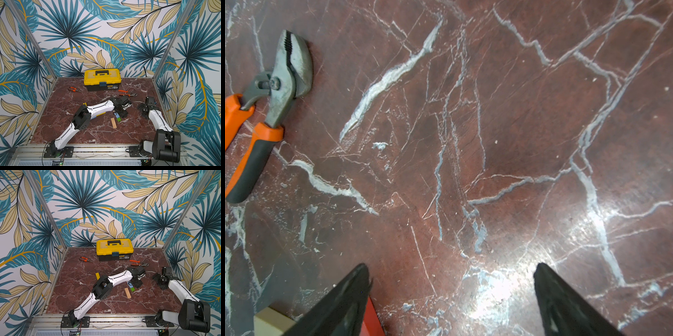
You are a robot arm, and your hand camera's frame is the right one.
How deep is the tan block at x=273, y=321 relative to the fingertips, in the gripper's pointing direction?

In the pointing direction, the distance still to close between the jaws and the tan block at x=273, y=321 is 5.8 centimeters.

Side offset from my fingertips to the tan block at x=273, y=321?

Laterally, the tan block at x=273, y=321 lies away from the gripper tips by 21.1 centimeters to the left.

